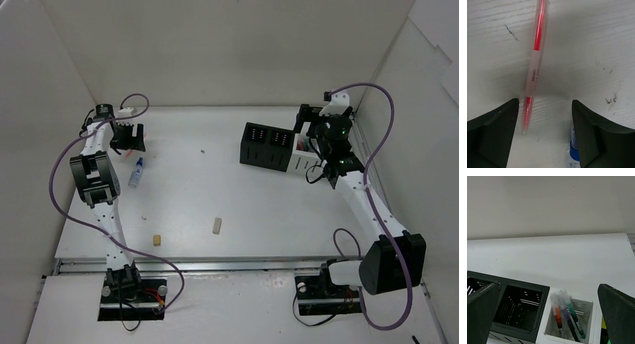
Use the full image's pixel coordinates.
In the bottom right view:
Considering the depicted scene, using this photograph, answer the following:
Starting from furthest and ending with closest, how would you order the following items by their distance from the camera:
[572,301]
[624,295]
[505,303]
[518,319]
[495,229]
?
1. [495,229]
2. [518,319]
3. [505,303]
4. [572,301]
5. [624,295]

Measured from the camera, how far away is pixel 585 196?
46.7 cm

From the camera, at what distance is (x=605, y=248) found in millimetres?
539

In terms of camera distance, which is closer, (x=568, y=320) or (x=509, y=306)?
(x=568, y=320)

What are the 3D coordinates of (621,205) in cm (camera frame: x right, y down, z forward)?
(20.3, -15.9, 49.2)

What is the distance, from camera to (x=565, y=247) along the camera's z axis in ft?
1.804

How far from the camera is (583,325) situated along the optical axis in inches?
14.92

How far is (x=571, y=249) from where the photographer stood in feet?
1.784

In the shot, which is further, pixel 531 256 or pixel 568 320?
pixel 531 256

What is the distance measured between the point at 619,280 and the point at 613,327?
0.391 metres

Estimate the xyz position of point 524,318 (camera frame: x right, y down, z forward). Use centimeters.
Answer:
(-6.3, 14.0, 40.0)

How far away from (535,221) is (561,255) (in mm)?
135

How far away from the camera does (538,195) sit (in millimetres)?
461

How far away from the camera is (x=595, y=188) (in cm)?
44.8

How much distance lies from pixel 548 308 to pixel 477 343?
8.12 inches

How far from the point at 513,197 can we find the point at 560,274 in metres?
0.254

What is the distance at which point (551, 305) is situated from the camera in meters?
0.308

